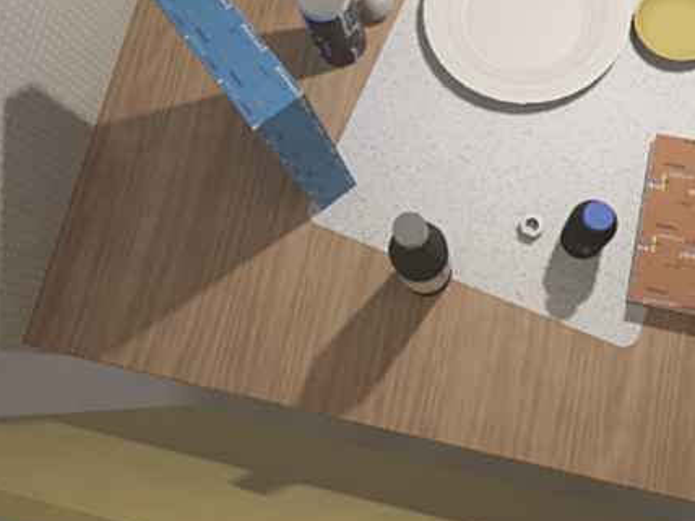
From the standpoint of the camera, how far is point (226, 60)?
1.948ft

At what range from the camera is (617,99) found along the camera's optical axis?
0.80 m

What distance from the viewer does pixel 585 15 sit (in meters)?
0.82

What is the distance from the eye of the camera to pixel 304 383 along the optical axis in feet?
2.65

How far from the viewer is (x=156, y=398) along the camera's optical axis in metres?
1.48

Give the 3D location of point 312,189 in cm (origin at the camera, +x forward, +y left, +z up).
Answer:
(76.3, 3.9, 8.1)

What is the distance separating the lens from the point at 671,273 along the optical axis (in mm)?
725

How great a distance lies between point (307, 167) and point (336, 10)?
7.62 inches

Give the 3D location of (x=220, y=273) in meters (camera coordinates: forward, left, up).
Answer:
(0.851, 0.155, -0.015)

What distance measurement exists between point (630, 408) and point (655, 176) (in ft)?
0.87

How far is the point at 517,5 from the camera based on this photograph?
84.0 cm

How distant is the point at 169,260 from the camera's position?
866mm

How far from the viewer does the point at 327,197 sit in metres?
0.81

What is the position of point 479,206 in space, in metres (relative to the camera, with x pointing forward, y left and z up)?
(0.806, -0.161, 0.065)
